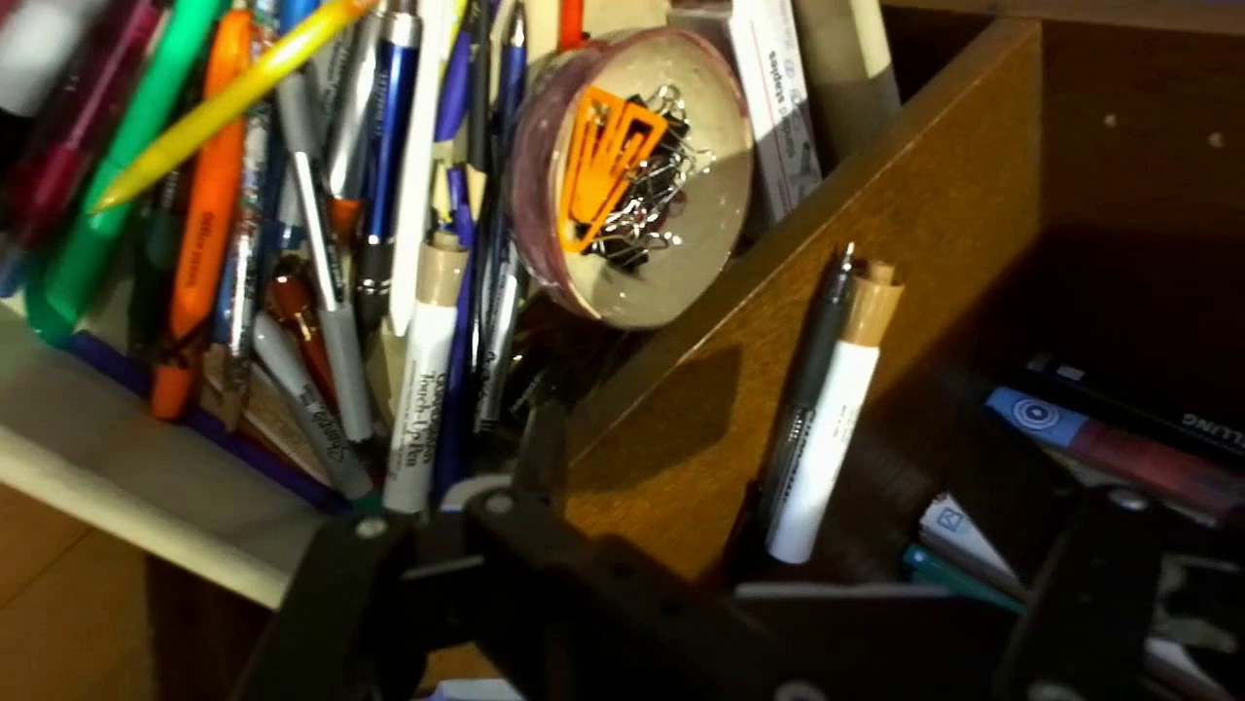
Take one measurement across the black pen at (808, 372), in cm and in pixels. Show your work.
Real size ≈ 11.1 cm
Edges: (758, 523), (852, 242)
Size in pixels = √((852 - 758)² + (523 - 242)²) = 296 px
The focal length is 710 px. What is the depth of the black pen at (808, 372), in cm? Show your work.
Distance = focal length · real size / size in pixels = 710 · 11.1 / 296 = 26.6 cm
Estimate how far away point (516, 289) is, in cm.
28.6
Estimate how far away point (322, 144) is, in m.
0.237
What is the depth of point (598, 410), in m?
0.217
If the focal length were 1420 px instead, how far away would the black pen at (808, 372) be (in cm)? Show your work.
Distance = focal length · real size / size in pixels = 1420 · 11.1 / 296 = 53.2 cm
